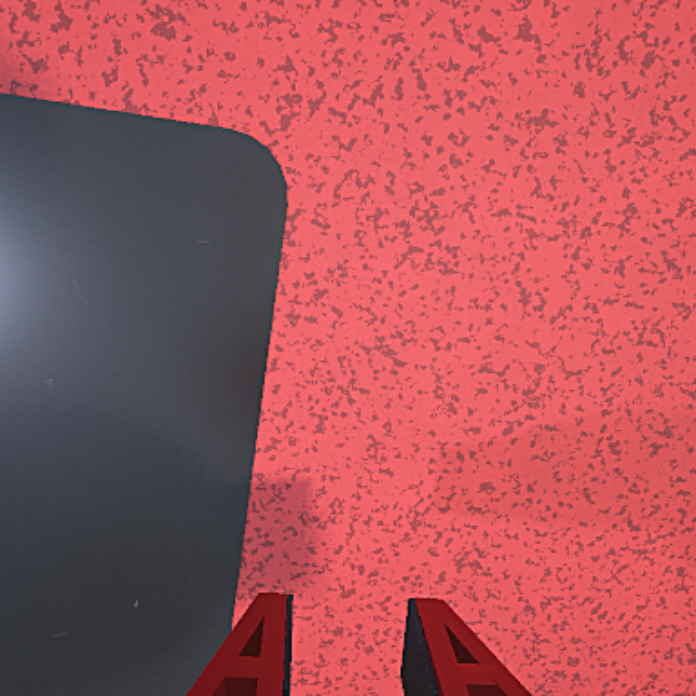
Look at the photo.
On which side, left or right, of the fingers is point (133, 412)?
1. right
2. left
2.
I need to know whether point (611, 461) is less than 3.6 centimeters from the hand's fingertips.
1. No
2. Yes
1.
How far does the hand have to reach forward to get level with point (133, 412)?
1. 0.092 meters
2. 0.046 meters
2.
